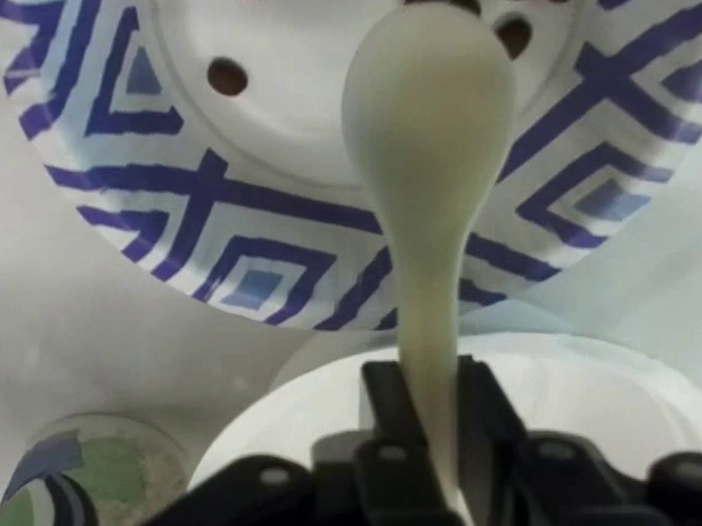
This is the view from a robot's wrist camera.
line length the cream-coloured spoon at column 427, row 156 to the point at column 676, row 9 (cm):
5.5
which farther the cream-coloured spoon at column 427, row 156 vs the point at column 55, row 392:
point at column 55, row 392
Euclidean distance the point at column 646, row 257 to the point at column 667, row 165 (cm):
6.8
